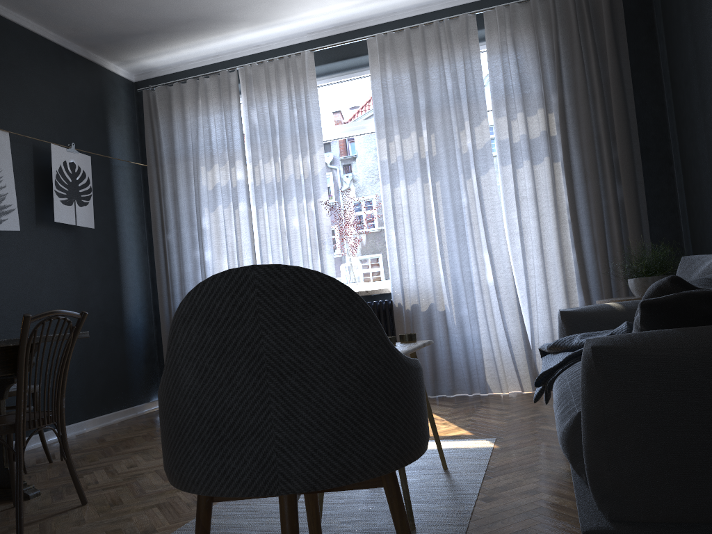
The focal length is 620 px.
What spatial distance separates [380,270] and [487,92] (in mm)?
1650

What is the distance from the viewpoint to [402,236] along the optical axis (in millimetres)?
4622

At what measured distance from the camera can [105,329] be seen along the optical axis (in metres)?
4.88

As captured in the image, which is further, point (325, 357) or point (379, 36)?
point (379, 36)

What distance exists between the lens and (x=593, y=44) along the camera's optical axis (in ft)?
13.9

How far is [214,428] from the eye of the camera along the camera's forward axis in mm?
1243

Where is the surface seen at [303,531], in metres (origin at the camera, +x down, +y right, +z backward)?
(0.83, -0.17, -2.00)

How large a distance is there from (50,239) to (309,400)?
388cm

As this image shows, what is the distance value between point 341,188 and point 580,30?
204 cm

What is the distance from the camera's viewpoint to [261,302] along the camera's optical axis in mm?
1188

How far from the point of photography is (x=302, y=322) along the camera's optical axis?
1.21m

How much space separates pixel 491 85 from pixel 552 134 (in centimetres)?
59

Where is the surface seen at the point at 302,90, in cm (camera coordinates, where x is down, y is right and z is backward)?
(-149, -43, -495)

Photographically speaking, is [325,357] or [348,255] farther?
[348,255]

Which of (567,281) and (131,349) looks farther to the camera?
(131,349)

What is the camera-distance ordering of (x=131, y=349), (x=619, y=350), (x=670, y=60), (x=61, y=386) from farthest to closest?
(x=131, y=349)
(x=670, y=60)
(x=61, y=386)
(x=619, y=350)

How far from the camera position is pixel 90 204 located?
4718mm

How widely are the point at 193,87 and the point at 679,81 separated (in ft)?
12.1

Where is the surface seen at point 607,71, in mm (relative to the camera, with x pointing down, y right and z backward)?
(-1422, 1745, -4280)

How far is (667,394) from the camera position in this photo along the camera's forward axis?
1159 mm

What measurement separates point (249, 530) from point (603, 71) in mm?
3802

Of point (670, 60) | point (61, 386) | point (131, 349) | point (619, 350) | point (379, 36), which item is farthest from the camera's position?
point (131, 349)

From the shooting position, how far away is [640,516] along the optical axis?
3.97 ft
